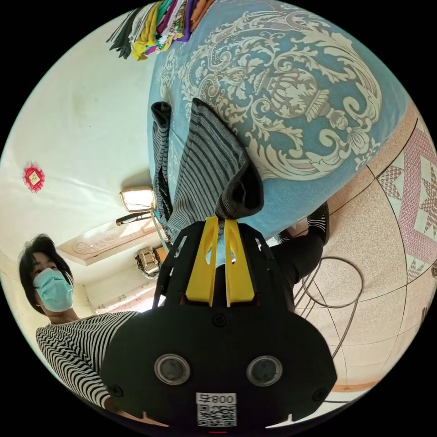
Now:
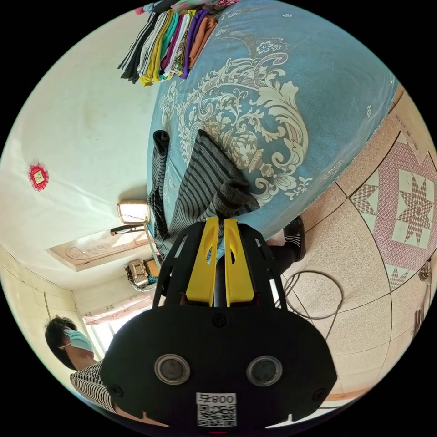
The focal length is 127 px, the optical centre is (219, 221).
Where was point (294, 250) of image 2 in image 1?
[318, 234]
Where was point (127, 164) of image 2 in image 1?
[126, 148]
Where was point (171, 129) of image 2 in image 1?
[172, 97]
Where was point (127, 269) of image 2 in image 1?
[136, 258]
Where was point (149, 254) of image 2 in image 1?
[158, 241]
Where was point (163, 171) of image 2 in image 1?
[166, 148]
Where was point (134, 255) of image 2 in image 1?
[143, 243]
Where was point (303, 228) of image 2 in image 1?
[328, 210]
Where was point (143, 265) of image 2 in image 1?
[152, 253]
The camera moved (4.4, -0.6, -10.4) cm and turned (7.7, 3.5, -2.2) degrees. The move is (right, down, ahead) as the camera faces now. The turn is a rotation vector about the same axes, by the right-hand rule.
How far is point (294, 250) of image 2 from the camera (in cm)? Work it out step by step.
Match in image 1: (318, 234)
Lens distortion: too large to triangulate
Estimated depth ≈ 65.7 cm
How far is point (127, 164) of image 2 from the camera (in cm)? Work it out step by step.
Match in image 1: (126, 148)
Lens distortion: too large to triangulate
Estimated depth ≈ 92.4 cm
